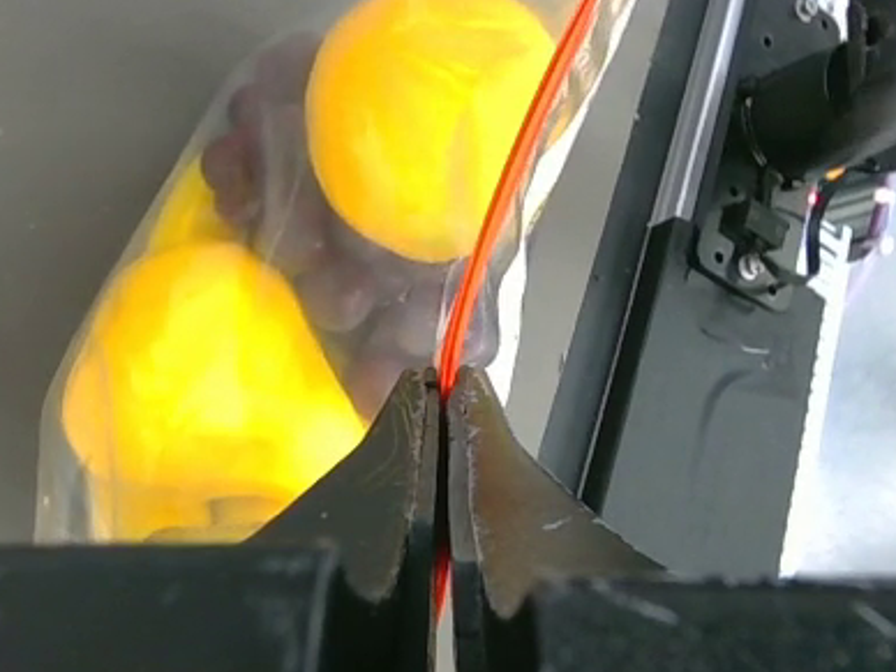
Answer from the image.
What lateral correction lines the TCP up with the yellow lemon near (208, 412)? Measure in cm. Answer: Left: 5.7 cm.
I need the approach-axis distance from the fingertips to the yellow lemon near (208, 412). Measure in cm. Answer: ~3.3 cm.
